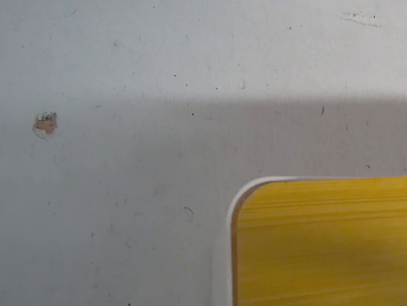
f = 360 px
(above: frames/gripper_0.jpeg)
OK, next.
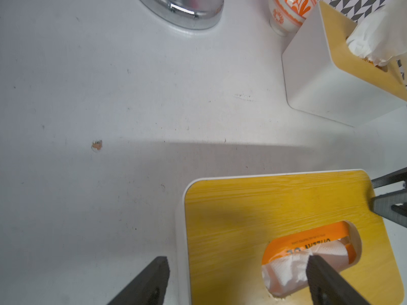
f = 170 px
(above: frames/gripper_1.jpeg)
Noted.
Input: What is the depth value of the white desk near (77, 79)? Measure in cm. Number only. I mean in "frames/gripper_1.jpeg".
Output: 21.8
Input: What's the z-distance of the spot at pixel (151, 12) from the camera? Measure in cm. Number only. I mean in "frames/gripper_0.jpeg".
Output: 24.3
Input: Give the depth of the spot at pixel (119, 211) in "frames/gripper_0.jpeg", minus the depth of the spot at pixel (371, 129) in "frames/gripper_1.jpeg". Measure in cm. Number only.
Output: -15.3
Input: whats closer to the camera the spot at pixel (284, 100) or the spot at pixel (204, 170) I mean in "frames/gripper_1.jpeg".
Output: spot at pixel (204, 170)
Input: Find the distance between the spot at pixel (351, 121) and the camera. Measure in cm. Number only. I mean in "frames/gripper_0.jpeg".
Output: 23.6
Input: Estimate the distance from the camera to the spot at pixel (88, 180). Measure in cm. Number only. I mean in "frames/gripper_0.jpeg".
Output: 21.5
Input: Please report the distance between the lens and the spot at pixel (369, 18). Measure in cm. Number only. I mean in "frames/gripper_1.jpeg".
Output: 22.9
